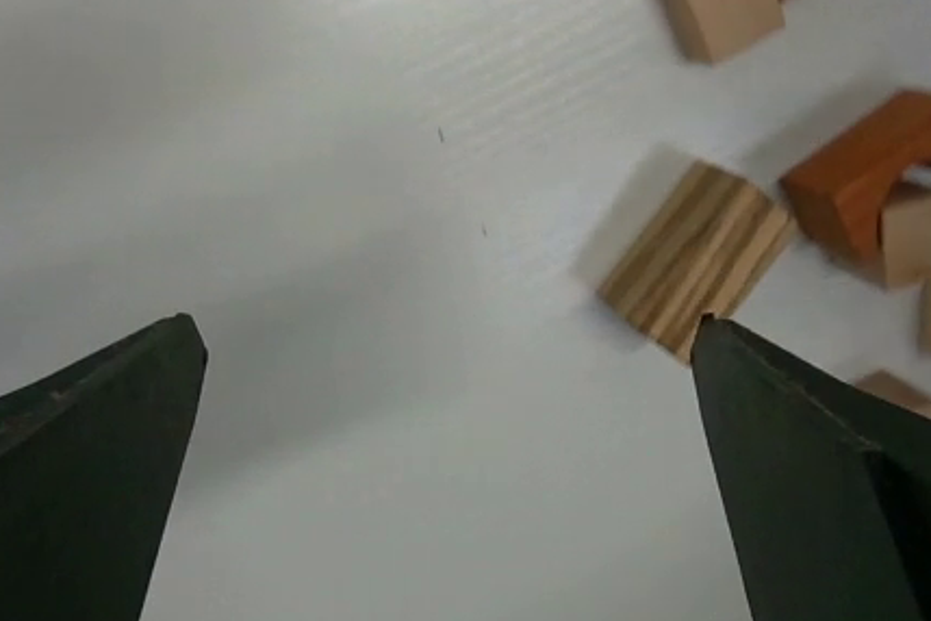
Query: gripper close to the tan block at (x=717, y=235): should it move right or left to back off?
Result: left
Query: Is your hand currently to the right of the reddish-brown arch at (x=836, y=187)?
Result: No
